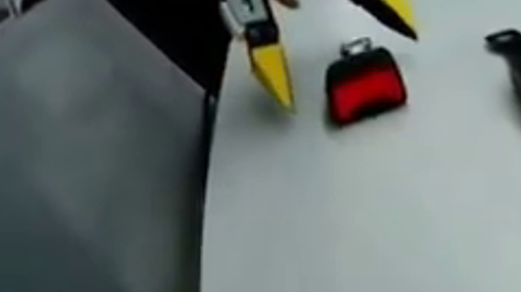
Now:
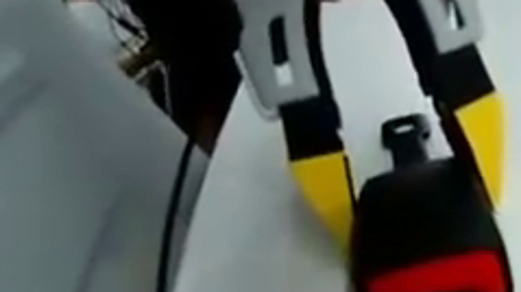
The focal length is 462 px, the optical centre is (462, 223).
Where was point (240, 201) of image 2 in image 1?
[247, 110]
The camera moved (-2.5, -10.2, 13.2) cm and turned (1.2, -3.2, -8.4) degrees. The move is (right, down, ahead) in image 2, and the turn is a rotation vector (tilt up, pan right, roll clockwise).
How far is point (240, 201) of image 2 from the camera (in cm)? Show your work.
Same point in image 1: (247, 110)
Lens distortion: too large to triangulate
Estimated depth: about 23.4 cm
